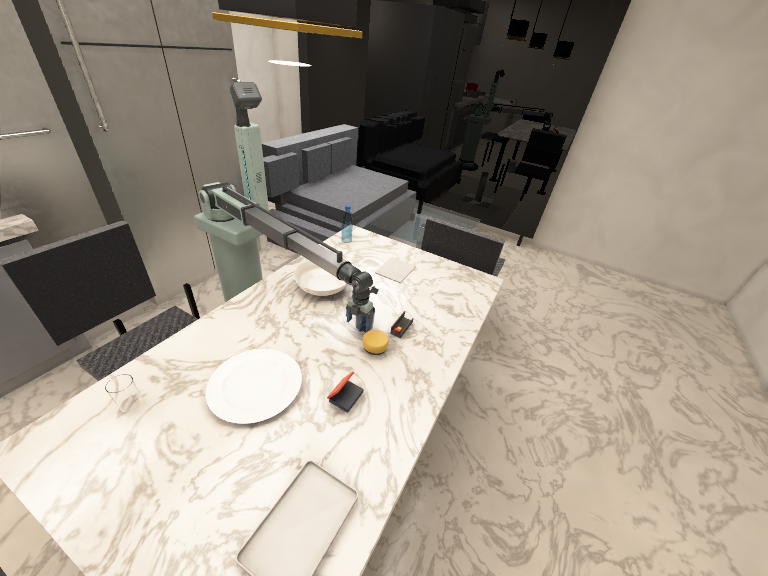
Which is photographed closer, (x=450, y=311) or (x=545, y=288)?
(x=450, y=311)

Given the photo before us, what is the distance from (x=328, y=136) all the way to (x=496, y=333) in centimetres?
262.8

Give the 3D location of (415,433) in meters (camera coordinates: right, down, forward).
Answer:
(0.105, 0.483, 1.118)

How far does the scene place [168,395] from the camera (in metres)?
1.14

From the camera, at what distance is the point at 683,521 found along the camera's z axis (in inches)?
67.37

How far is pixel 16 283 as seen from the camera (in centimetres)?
138.0

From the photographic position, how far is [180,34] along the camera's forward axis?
2.03 metres

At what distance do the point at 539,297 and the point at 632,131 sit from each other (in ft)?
5.66

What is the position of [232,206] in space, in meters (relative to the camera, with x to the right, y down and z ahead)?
(-0.777, -0.418, 1.725)

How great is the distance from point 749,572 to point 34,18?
4213mm

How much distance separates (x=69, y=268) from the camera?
1.52 m

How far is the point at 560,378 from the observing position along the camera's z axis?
94.12 inches

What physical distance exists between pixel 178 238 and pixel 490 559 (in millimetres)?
2742

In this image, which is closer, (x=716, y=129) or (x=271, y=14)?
(x=271, y=14)

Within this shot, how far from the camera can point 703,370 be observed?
8.546 ft

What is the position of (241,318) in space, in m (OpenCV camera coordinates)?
(-0.619, 0.132, 1.461)

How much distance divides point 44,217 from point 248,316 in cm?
135.6

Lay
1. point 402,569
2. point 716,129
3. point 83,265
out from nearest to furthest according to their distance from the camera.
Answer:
point 402,569, point 83,265, point 716,129

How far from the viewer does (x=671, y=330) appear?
9.734ft

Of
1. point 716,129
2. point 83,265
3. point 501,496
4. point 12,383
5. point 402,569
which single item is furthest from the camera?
point 716,129

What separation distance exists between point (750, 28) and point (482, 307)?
3.08m

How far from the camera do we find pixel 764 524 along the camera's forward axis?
5.709 ft

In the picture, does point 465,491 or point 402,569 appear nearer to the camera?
point 402,569
